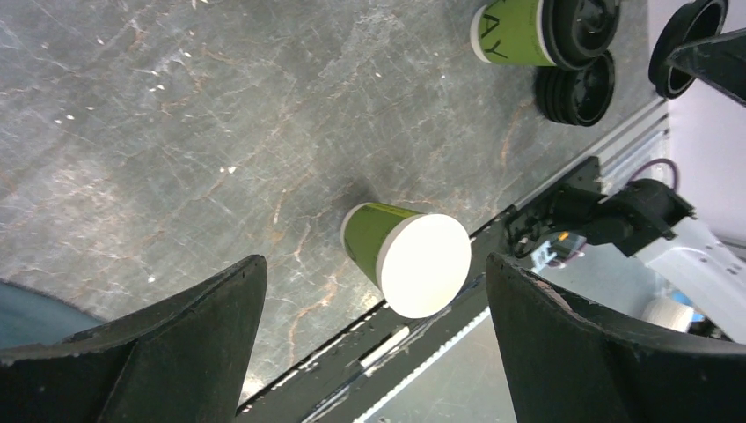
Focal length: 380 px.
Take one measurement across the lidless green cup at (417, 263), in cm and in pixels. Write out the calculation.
Actual size: about 11.2 cm
Opposite edges: (347, 251), (466, 273)
Size in pixels = sqrt((466 - 347)^2 + (273 - 251)^2) = 121 px
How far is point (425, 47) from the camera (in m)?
0.385
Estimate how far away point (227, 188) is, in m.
0.322
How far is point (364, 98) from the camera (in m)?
0.366
